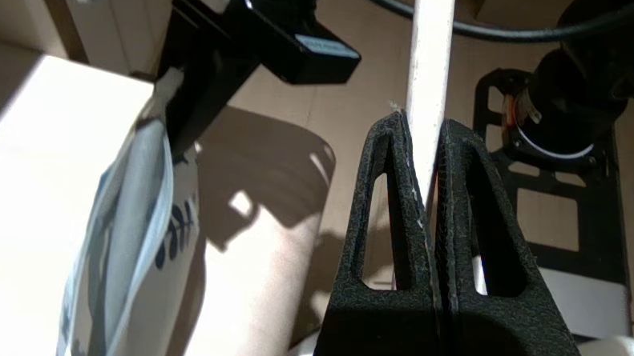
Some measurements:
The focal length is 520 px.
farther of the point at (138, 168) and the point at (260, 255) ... The point at (260, 255)
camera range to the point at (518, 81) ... 50.7 cm
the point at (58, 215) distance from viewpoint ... 32.2 cm
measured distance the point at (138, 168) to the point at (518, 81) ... 41.4 cm
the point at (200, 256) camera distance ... 32.1 cm
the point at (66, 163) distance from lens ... 33.6 cm
